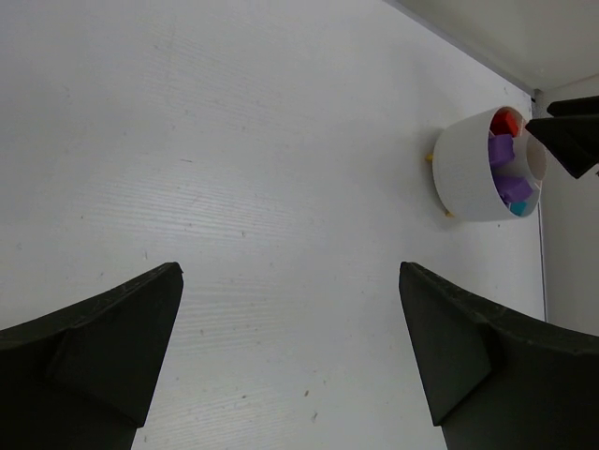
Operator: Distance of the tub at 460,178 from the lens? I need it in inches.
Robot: I'd estimate 18.2 inches.
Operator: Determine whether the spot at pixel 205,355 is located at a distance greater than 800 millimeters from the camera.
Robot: no
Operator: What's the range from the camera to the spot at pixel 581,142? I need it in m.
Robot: It's about 0.374 meters away.
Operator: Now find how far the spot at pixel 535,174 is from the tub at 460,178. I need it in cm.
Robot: 10.3 centimeters
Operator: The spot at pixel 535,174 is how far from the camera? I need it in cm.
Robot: Depth: 47.2 centimeters.
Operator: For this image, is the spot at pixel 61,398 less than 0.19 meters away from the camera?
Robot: yes
